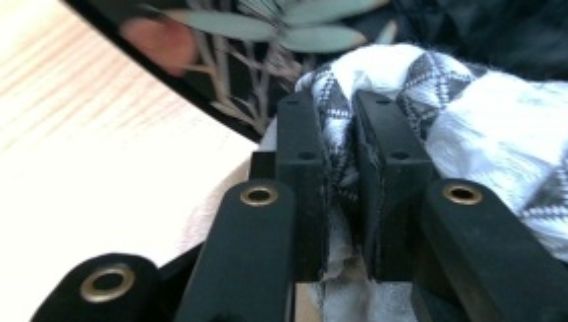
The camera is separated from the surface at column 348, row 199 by 10 centimeters.
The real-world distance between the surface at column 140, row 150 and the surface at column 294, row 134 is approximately 6 centimeters.
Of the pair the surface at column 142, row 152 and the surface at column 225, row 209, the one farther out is the surface at column 142, row 152.
